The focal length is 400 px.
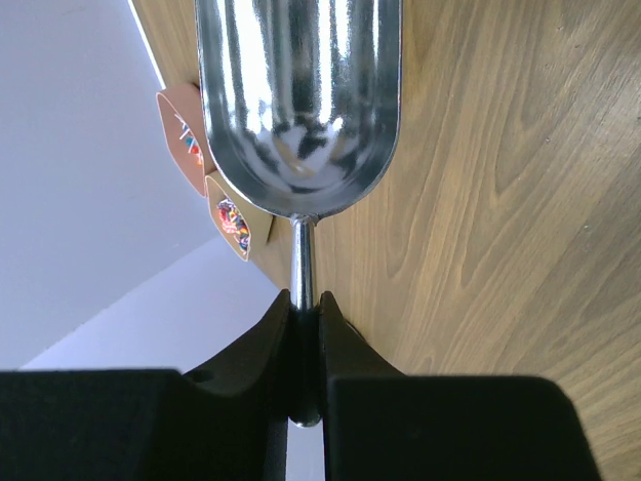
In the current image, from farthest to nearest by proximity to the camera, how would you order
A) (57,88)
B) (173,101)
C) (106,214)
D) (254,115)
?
(106,214)
(57,88)
(173,101)
(254,115)

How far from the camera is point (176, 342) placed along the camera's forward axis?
79.4cm

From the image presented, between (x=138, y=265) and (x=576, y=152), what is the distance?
0.82 meters

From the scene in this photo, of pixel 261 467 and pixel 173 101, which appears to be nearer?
pixel 261 467

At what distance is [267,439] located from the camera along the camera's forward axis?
0.247ft

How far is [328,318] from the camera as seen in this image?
112 millimetres

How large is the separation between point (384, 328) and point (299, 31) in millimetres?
413

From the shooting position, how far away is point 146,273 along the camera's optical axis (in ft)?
2.81

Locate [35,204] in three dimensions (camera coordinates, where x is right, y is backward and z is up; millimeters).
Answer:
(-429, -604, 54)

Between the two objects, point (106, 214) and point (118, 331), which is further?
point (118, 331)

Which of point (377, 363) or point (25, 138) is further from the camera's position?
point (25, 138)

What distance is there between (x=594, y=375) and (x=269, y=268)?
579 mm

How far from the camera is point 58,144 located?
0.58m

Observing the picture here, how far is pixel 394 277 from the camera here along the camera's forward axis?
381 mm

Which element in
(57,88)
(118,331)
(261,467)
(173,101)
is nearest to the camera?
(261,467)

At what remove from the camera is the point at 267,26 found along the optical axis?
10.7 centimetres

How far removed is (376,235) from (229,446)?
314mm

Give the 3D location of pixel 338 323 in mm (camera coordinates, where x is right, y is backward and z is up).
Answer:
(5, -108, -22)

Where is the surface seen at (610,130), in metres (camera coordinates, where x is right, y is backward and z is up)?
(0.117, -0.160, 0.044)

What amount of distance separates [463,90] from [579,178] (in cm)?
7.1

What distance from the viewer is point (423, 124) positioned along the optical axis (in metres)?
0.24

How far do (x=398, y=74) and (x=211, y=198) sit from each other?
1.753 feet

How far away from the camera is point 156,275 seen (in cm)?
87.9
